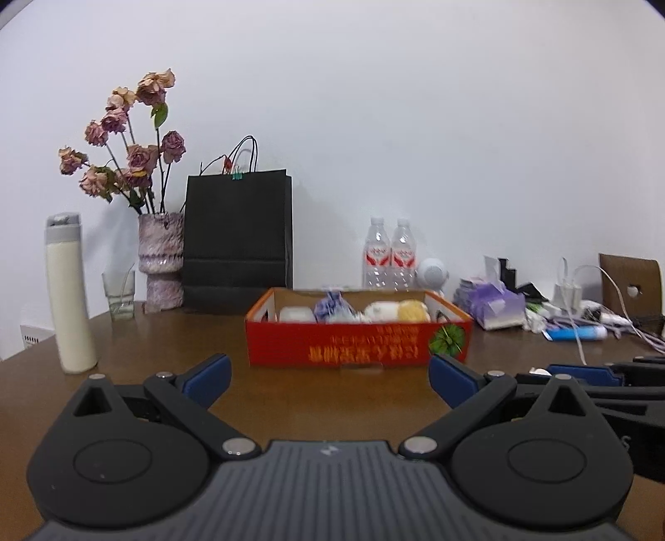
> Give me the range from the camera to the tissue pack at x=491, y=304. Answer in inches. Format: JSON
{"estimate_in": 22.1}
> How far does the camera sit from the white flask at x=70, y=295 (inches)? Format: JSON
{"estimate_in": 12.4}
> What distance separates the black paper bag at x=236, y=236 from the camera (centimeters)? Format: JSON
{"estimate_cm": 65.9}
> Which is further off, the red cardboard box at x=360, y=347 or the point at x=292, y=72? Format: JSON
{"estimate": "point at x=292, y=72"}
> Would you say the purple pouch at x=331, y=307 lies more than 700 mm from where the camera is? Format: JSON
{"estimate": false}
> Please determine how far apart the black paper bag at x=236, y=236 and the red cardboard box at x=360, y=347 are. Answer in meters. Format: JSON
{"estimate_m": 0.396}
